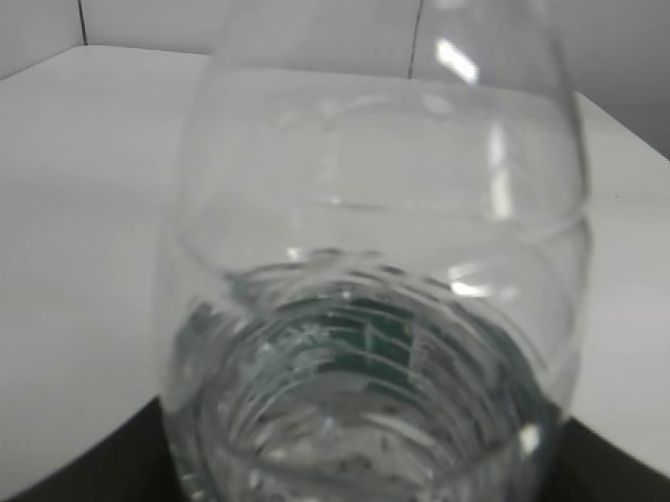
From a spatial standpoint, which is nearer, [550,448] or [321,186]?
[550,448]

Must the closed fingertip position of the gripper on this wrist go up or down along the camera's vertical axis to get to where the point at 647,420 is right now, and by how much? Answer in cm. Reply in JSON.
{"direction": "down", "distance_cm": 3.6}

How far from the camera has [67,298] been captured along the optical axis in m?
0.240

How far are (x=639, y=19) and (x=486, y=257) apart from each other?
0.469 m

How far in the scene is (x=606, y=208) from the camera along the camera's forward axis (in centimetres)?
36.4

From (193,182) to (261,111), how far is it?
145 millimetres

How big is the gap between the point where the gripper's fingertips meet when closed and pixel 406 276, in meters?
0.159

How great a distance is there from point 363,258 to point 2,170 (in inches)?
9.88

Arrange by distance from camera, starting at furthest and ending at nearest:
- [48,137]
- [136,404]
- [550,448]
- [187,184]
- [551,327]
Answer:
[48,137]
[187,184]
[551,327]
[136,404]
[550,448]

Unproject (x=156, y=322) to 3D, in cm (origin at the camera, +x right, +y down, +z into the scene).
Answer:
(-7.9, 3.9, 23.0)

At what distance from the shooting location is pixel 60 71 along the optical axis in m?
0.559

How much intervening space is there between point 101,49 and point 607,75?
2.052 ft

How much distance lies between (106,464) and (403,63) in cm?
61.8

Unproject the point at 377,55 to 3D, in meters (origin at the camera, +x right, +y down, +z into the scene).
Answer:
(0.051, -0.218, 0.632)

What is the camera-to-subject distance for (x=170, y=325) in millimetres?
226

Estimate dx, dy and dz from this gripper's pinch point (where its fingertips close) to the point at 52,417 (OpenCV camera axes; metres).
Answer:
(-0.102, 0.029, 0.063)

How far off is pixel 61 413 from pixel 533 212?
29.8 centimetres

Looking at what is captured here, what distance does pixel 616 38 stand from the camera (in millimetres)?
603

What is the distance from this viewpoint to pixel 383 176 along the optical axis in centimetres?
39.0

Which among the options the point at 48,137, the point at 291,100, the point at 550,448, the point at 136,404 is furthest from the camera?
the point at 291,100

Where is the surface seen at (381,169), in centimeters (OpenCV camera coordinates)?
(3.6, -5.0, 39.9)

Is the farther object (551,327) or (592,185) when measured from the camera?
(592,185)

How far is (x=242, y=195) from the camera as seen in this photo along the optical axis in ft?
1.118

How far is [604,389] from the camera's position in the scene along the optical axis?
212 millimetres

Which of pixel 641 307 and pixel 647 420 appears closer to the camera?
pixel 647 420

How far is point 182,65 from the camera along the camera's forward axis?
619 millimetres

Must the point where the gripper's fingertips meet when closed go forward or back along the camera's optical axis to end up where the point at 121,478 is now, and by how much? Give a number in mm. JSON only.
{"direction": "back", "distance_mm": 49}
